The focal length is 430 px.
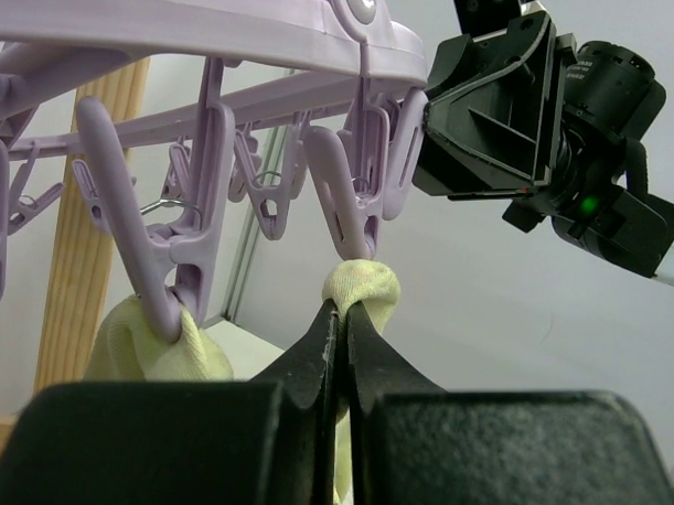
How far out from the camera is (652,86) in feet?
0.955

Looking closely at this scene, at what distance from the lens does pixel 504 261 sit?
77.0 cm

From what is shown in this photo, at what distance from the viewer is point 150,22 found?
0.264ft

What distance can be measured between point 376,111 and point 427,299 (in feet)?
2.313

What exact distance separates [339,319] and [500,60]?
18.5 cm

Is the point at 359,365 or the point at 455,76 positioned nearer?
the point at 359,365

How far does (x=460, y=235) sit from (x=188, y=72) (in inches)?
20.61

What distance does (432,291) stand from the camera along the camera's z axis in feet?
2.703

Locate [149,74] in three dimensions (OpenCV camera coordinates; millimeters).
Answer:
(-245, -233, 565)

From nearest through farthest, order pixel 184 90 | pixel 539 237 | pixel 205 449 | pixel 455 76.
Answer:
1. pixel 205 449
2. pixel 455 76
3. pixel 184 90
4. pixel 539 237

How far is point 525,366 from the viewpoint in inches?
30.84

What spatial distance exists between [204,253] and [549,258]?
74.7cm

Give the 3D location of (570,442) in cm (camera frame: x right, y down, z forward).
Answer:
(1.7, 1.4, 3.1)

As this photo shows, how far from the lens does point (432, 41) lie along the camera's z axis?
755mm

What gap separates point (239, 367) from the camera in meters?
0.783

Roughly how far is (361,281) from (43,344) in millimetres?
415

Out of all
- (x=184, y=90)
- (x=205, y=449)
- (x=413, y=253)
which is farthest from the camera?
(x=413, y=253)

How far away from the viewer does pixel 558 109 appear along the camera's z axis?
24.7 centimetres

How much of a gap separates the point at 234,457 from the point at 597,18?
0.842 metres

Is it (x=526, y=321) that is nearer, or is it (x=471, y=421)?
(x=471, y=421)

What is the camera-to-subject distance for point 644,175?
30.3cm

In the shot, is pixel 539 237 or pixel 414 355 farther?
pixel 414 355

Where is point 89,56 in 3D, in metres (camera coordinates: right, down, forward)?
(-0.051, -0.040, 0.089)
